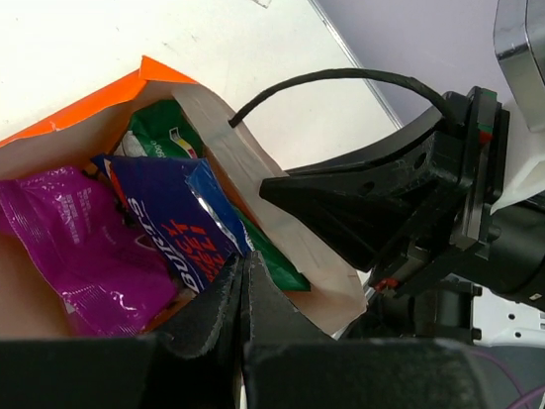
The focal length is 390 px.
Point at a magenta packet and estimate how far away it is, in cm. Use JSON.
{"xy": [109, 275], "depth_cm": 25.0}
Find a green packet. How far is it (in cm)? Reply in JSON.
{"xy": [159, 132], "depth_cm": 26.7}
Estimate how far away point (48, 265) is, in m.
0.230
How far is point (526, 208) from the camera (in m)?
0.170
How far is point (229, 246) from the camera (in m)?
0.144
